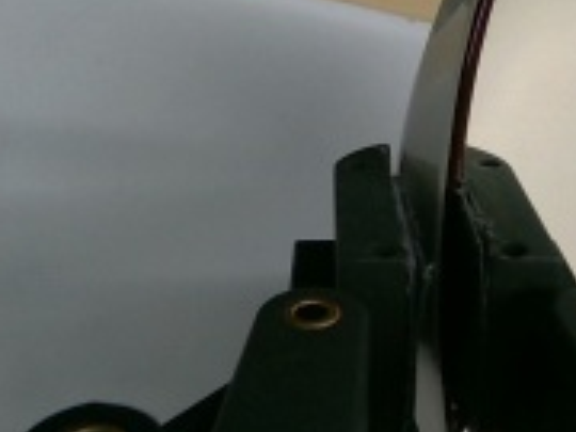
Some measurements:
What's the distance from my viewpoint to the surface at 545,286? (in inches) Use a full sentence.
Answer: The surface at 545,286 has a depth from the camera of 3 in.
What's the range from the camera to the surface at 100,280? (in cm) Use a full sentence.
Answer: Along the camera's viewing axis, the surface at 100,280 is 18 cm out.
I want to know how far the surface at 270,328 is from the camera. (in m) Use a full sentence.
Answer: The range from the camera to the surface at 270,328 is 0.07 m.
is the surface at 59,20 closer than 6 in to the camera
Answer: no
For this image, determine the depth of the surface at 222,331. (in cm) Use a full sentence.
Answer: The surface at 222,331 is at a depth of 20 cm.
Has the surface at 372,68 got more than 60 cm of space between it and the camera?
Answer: no
